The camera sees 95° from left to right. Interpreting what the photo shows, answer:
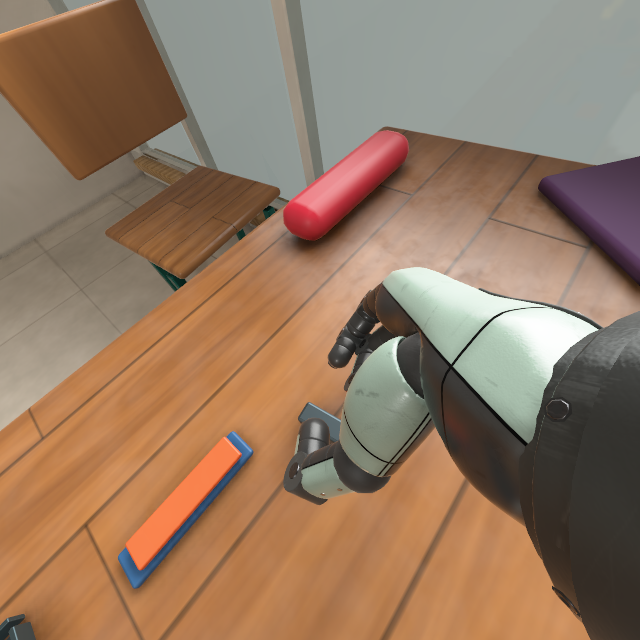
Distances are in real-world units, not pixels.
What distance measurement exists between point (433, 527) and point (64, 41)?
4.238 ft

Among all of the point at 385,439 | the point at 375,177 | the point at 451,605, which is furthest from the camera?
the point at 375,177

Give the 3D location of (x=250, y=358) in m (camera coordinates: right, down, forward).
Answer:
(-0.081, 0.045, 0.341)

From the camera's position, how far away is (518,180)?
1.482 ft

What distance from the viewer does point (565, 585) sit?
0.044m

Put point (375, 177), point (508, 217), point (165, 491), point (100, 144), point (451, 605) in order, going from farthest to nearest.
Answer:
point (100, 144), point (375, 177), point (508, 217), point (165, 491), point (451, 605)

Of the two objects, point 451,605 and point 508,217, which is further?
point 508,217

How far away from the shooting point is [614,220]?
1.147 ft

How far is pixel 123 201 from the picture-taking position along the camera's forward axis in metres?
2.163

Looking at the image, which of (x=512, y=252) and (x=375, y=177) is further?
(x=375, y=177)

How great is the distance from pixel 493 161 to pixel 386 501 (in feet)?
1.762

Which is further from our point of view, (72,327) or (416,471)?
(72,327)

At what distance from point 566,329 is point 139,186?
2.826 meters

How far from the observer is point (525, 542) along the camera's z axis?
0.216 metres

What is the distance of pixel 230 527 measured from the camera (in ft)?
0.817

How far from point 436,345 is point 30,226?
9.367 ft

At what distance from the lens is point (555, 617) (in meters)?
0.193

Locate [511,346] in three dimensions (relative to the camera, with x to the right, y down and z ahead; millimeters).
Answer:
(39, 5, 60)

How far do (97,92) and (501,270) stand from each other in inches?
46.42

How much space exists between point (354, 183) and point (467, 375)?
0.425m

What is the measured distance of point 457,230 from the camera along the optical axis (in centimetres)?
41.0

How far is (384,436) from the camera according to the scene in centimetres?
9.0

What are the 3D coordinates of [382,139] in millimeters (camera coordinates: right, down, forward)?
(101, -293, 475)
